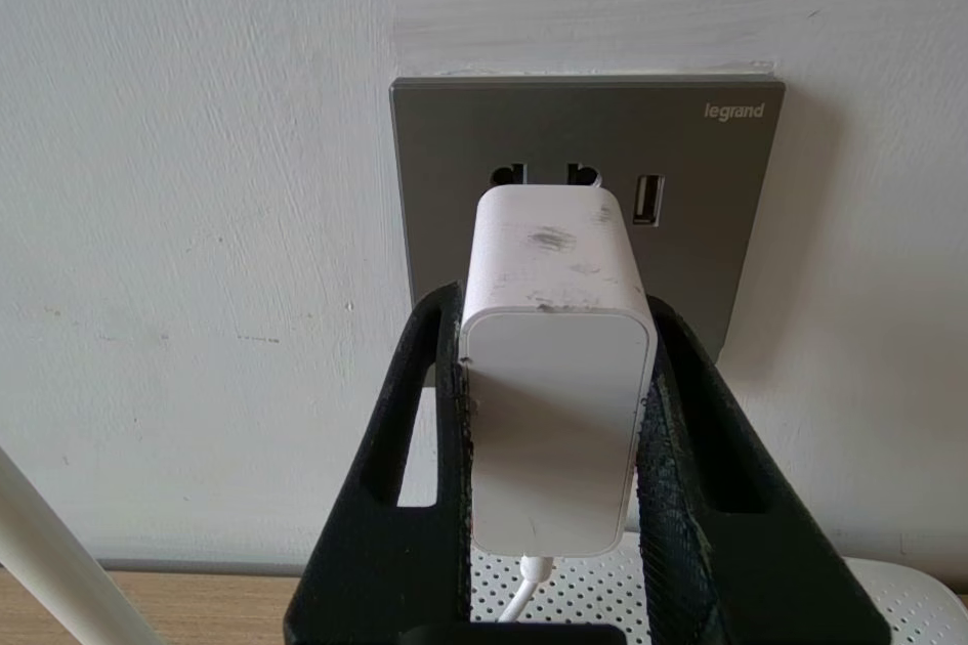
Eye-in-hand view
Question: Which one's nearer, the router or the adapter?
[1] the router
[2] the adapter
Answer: 2

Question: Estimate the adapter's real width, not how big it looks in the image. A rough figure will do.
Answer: 0.03 m

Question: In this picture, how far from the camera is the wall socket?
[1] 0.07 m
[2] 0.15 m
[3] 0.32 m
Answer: 2

